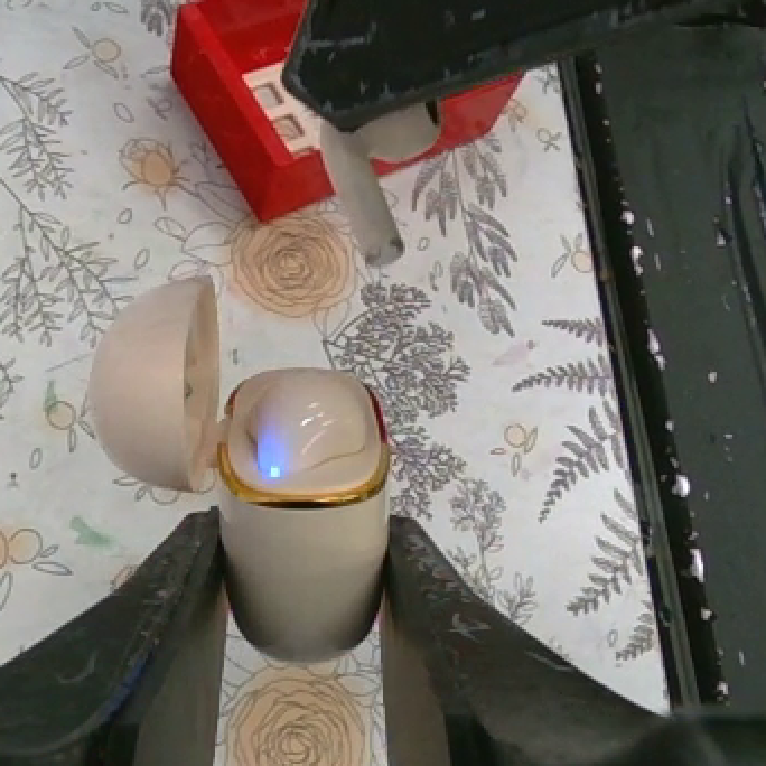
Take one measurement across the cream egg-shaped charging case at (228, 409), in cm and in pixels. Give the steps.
Actual span ≈ 5.0 cm
Opposite edges: (143, 296), (378, 607)
Span in pixels = sqrt((378 - 143)^2 + (607 - 296)^2) = 390 px
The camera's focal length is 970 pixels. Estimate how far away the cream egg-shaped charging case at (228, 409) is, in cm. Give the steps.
Distance from the camera = focal length * actual span / span in pixels = 970 * 5.0 / 390 = 12.4 cm
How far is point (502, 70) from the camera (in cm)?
12.2
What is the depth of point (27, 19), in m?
0.322
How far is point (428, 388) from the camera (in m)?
0.306
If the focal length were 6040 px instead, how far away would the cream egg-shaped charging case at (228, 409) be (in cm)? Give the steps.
Distance from the camera = focal length * actual span / span in pixels = 6040 * 5.0 / 390 = 77.4 cm
